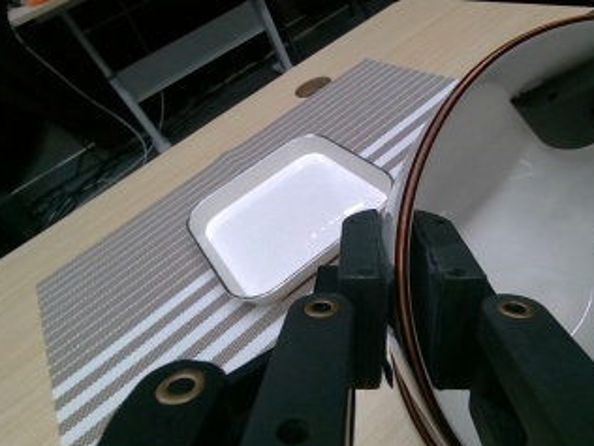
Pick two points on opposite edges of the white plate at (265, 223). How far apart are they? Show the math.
Real size ~ 15.1 cm
Edge pixels: (214, 270), (362, 159)
Size in pixels = sqrt((362 - 214)**2 + (270 - 159)**2) = 185 px
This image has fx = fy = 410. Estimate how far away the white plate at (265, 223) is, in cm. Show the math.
Depth = focal length * real size / size in pixels = 410 * 15.1 / 185 = 33.5 cm
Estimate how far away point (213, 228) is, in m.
0.372
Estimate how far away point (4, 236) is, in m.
1.340
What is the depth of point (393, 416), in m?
0.216
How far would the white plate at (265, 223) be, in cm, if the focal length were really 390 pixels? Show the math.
Depth = focal length * real size / size in pixels = 390 * 15.1 / 185 = 31.8 cm
